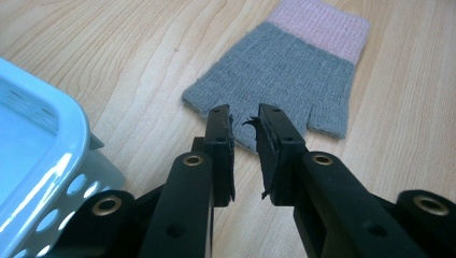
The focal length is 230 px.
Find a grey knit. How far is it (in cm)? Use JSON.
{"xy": [274, 71], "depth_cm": 18.1}
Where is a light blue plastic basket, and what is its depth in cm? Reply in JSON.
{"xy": [56, 170], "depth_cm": 6.5}
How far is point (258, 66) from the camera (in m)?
0.18
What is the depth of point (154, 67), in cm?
18.1
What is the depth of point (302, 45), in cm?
19.0
